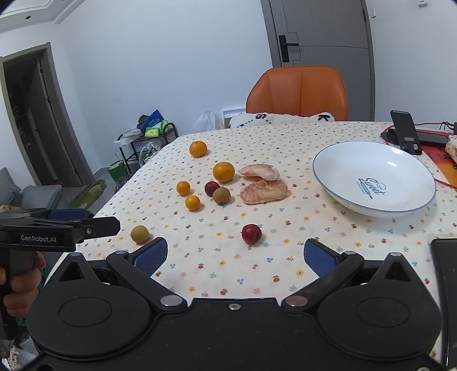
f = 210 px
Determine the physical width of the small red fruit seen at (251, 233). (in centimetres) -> Around 2.3 centimetres across.
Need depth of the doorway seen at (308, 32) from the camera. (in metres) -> The camera is 1.284 metres from the doorway seen at (308, 32).
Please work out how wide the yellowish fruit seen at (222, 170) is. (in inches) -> roughly 1.6 inches
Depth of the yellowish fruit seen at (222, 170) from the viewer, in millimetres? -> The camera is 370 millimetres from the yellowish fruit seen at (222, 170).
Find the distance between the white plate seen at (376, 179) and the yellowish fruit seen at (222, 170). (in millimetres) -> It comes to 267 millimetres.
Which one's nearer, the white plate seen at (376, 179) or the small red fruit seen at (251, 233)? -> The small red fruit is closest.
